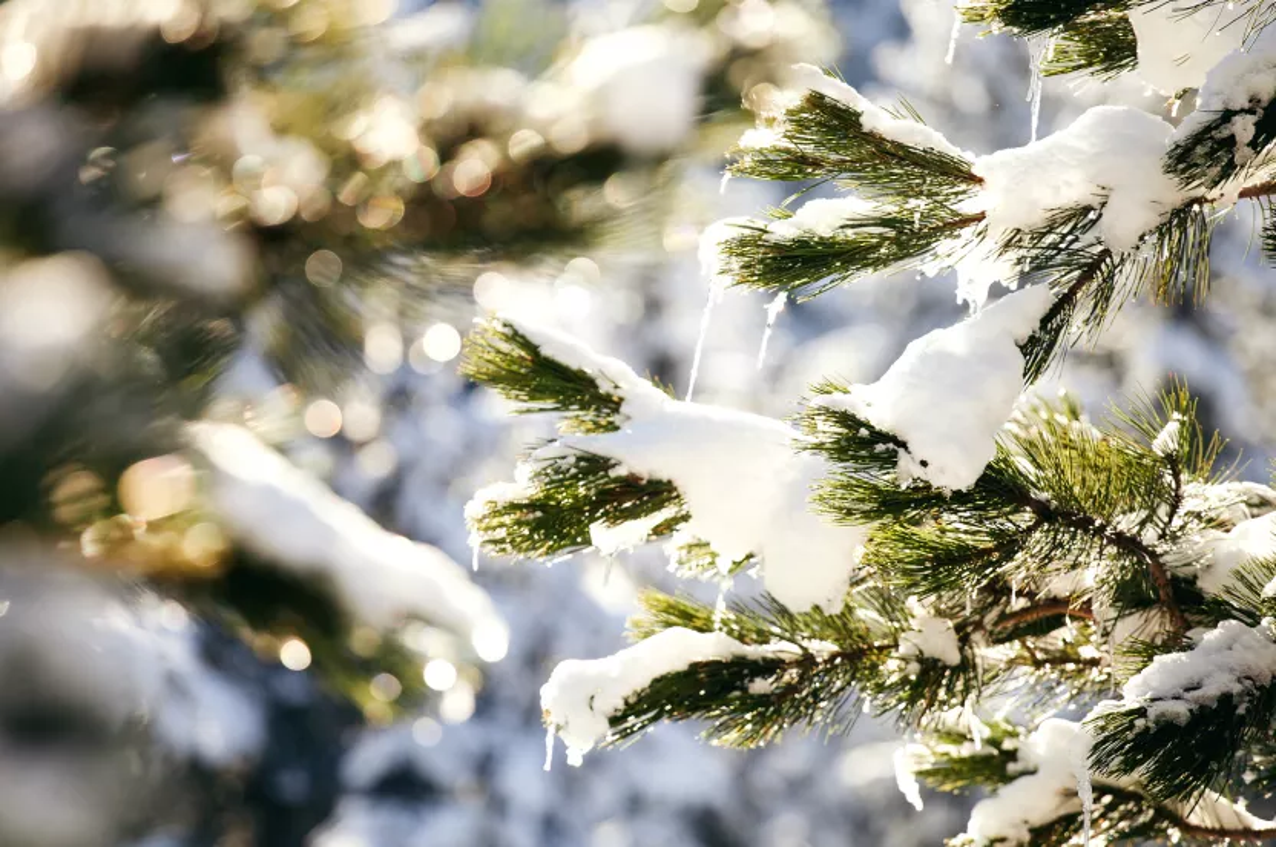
What does the icicle near 703,333 measure lengthwise? Round it.
7 centimeters or so.
What's the minimum gripper opening that fits around the brown branch near 1123,547? Round it.
Roughly 1 centimeter.
What is the length of the clump of snow near 724,479 at its widest or tallest, whichever is longer? Round it.
Somewhere around 21 centimeters.
Any idea how far the icicle near 703,333 is from the clump of snow near 724,479? Round it.
Best guess: 12 centimeters.
In terms of depth, which comes first from the camera: the icicle near 703,333 or the pine branch near 855,158?
The closer one is the pine branch.
Tell me the distance from the viewpoint to the clump of snow near 724,479. Round it.
The camera is 67 centimeters from the clump of snow near 724,479.
Where along the depth axis is the brown branch near 1123,547, counting from the camera? Round it.
Looks like 67 centimeters.
